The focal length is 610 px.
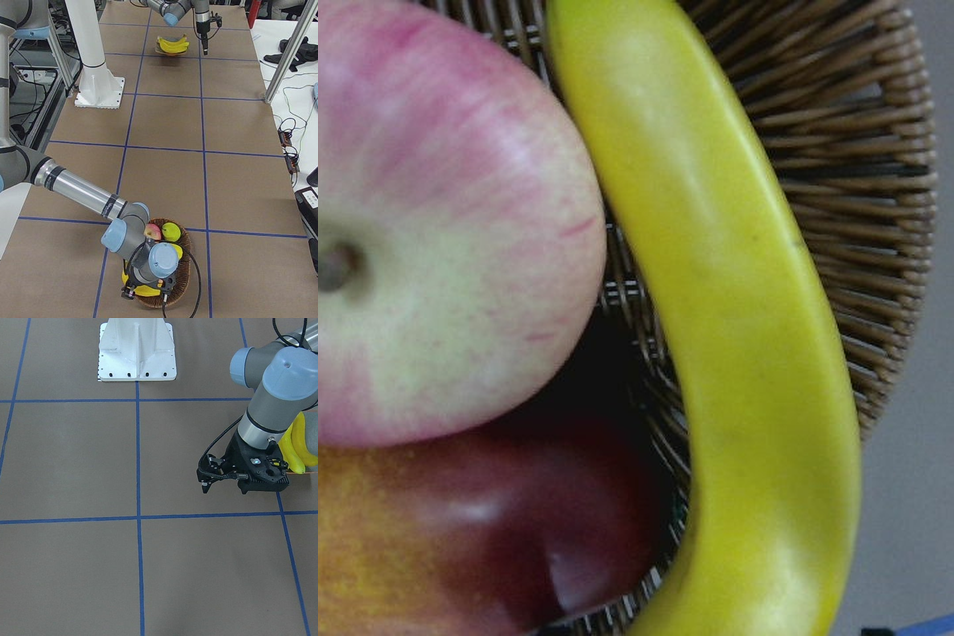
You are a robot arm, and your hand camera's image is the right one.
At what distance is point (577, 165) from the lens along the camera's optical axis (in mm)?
107

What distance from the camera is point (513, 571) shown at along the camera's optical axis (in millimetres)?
133

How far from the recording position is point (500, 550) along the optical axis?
0.132 m

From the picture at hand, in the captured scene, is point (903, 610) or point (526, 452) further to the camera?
point (903, 610)

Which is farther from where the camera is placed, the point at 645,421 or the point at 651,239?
the point at 645,421

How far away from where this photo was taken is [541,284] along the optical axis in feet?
0.335

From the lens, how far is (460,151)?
0.093 meters

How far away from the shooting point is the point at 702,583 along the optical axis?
130 mm

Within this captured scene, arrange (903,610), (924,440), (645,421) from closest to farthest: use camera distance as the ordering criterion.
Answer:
(645,421) < (924,440) < (903,610)

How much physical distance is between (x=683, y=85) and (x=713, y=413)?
6.3 cm

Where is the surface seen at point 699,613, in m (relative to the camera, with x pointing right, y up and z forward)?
(0.014, -0.063, 0.130)

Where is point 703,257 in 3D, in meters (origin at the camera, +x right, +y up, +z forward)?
(0.013, 0.011, 0.114)

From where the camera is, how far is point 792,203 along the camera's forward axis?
15.0cm

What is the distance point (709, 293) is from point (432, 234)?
0.164 ft

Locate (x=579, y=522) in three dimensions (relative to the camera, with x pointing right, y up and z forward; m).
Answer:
(-0.012, -0.045, 0.136)

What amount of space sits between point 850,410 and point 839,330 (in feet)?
0.115

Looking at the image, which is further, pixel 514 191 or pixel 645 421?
pixel 645 421

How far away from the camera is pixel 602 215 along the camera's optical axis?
4.45 inches

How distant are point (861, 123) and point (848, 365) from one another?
5.8 centimetres

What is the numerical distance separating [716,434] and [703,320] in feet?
0.079

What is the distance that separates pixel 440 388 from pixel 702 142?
0.208 feet

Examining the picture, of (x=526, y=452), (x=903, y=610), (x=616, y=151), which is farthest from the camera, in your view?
(x=903, y=610)

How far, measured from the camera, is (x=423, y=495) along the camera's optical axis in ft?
0.429
